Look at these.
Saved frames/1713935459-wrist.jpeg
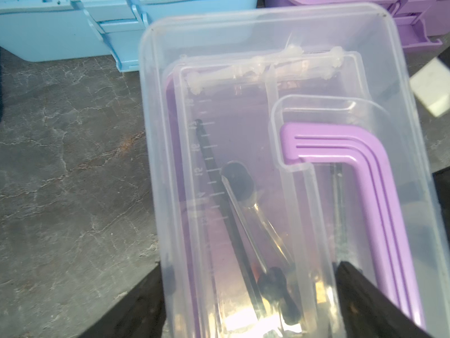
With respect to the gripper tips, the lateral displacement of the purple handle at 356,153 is 6 cm to the right.
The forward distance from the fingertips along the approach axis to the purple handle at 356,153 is 3 cm.
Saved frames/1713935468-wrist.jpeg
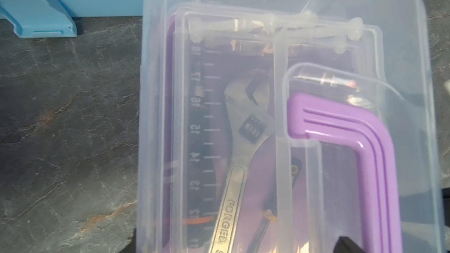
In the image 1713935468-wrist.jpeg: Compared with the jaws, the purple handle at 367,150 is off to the right.
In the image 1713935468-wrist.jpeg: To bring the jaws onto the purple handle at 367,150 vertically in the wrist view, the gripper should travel 4 cm up.
